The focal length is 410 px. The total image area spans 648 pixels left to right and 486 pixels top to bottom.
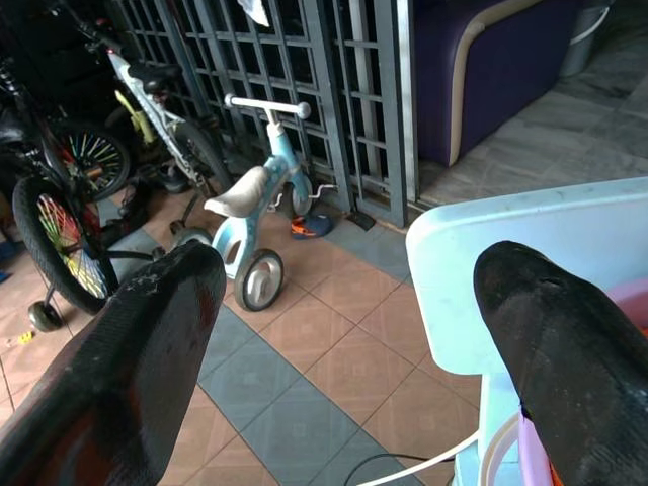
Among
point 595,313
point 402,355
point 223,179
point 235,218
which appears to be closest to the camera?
point 595,313

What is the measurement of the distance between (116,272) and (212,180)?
1.462 feet

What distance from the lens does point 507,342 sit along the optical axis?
8.7cm

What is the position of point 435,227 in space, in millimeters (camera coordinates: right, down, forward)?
(88, -12, 333)

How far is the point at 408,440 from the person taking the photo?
2.745 ft

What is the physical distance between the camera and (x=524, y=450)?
239 millimetres

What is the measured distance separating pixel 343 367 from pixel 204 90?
4.112ft

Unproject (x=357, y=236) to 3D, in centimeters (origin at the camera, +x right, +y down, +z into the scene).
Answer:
(9.7, -1.7, 129.9)

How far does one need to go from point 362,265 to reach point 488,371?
0.79 metres

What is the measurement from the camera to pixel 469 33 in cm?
120.6

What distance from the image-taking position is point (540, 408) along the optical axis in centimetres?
7.7

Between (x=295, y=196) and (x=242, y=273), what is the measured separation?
37.9 centimetres

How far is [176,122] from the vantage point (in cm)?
142.1

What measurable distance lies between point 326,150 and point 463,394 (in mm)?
816

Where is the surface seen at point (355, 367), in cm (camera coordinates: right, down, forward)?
(6.8, 29.8, 97.2)

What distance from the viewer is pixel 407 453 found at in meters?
0.82

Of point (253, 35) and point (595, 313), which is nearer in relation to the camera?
point (595, 313)

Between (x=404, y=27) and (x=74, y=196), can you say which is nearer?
(x=404, y=27)

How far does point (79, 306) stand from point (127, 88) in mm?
967

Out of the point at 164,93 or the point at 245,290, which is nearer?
the point at 245,290

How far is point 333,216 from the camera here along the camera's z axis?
139.5 centimetres

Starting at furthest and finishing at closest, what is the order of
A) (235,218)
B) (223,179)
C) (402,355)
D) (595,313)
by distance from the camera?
(223,179) > (235,218) > (402,355) > (595,313)

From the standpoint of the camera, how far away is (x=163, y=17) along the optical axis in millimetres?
1491
